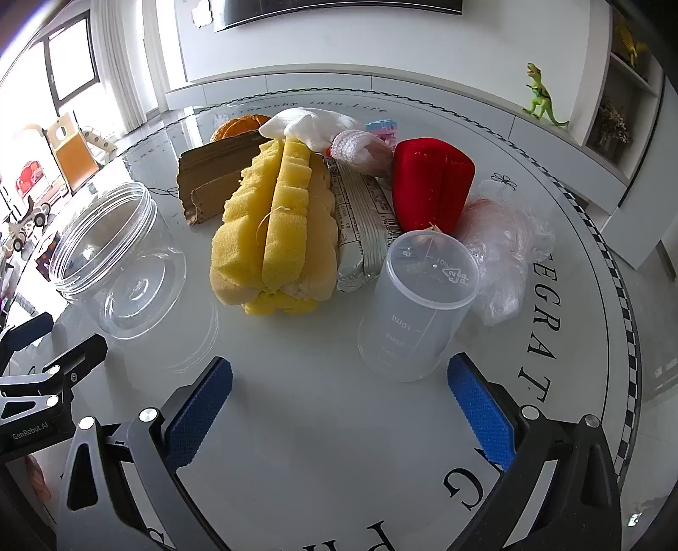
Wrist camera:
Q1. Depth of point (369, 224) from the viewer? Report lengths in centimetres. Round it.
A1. Depth: 12 cm.

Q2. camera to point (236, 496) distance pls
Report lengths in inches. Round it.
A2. That's 3 in.

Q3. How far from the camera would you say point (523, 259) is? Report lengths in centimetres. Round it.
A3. The depth is 11 cm.

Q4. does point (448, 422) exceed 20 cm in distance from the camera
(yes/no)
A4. no

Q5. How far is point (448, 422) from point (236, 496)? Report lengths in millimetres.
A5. 95 mm

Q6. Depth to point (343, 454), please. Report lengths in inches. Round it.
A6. Roughly 3 in from the viewpoint.

